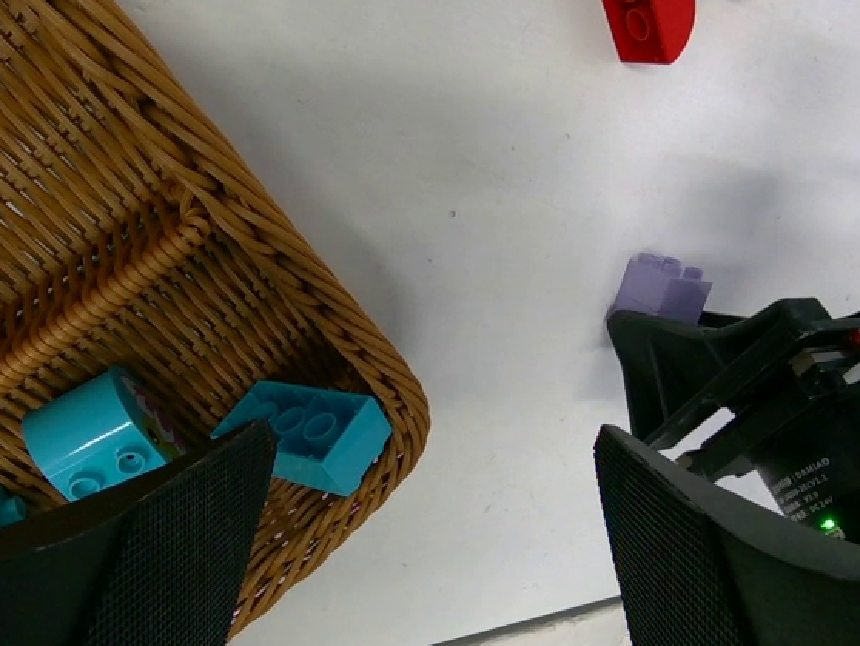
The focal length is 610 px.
In the pointing direction, the distance still to close between the jaws and the red brick near (651, 17) is 173 mm.
From the fingertips, the distance to the wicker tray near (150, 248) comes to 93 mm.
The lateral offset of the red brick near (651, 17) from the gripper fingertips is 80 mm to the right.
